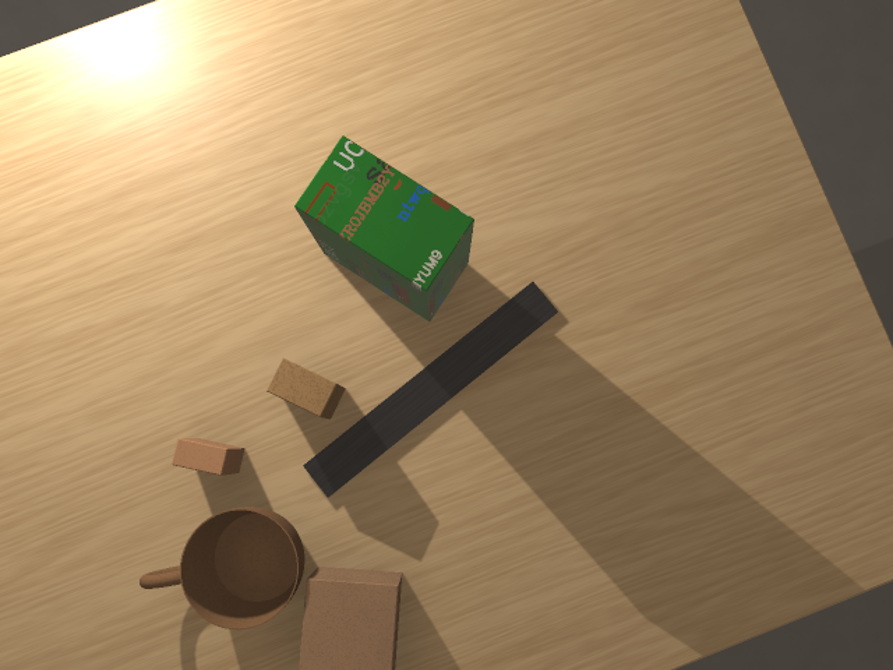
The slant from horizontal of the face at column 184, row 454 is 0°.
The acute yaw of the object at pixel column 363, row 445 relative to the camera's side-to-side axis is 39°.
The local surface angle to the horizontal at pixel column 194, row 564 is 86°.
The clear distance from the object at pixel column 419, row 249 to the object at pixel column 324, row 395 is 81 millimeters.
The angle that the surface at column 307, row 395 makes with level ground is 0°.
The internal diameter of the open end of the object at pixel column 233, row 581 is 82 millimeters.
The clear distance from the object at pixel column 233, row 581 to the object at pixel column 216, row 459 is 25 millimeters.
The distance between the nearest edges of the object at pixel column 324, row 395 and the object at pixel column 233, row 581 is 78 millimeters.
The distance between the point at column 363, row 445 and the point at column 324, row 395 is 74 millimeters.
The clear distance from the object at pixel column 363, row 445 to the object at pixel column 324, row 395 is 15 millimeters.
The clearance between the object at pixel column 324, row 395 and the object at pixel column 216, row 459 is 50 millimeters.
